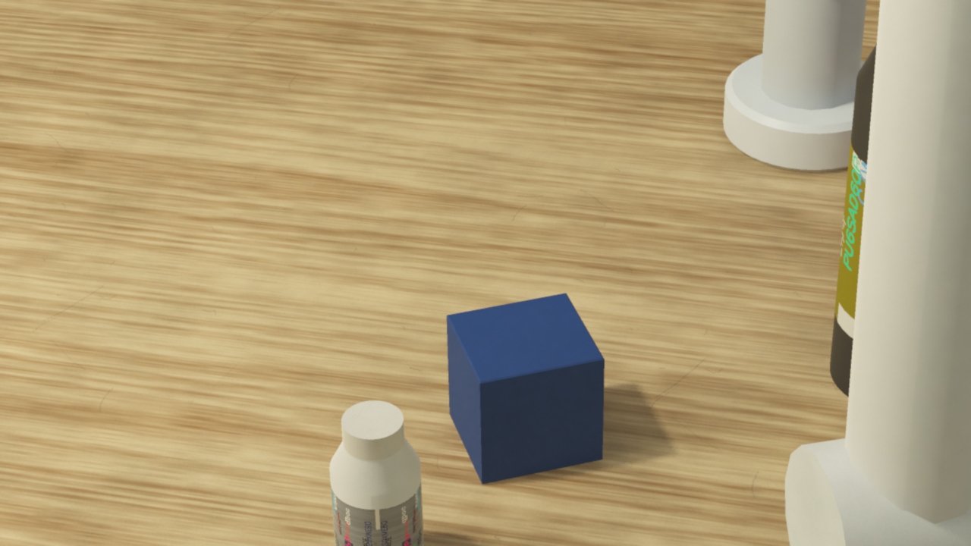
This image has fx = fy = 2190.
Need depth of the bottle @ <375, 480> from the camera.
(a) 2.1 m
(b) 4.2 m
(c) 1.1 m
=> (c) 1.1 m
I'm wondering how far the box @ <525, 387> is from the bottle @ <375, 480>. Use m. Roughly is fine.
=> 0.1 m.
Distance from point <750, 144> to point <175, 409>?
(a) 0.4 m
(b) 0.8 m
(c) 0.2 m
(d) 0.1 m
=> (a) 0.4 m
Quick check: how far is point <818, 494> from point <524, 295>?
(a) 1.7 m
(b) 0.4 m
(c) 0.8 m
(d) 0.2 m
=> (b) 0.4 m
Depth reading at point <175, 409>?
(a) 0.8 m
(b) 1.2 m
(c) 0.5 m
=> (b) 1.2 m
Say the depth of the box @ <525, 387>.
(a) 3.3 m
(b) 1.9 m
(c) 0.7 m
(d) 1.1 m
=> (d) 1.1 m
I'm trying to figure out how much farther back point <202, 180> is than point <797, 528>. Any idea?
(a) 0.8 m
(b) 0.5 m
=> (b) 0.5 m
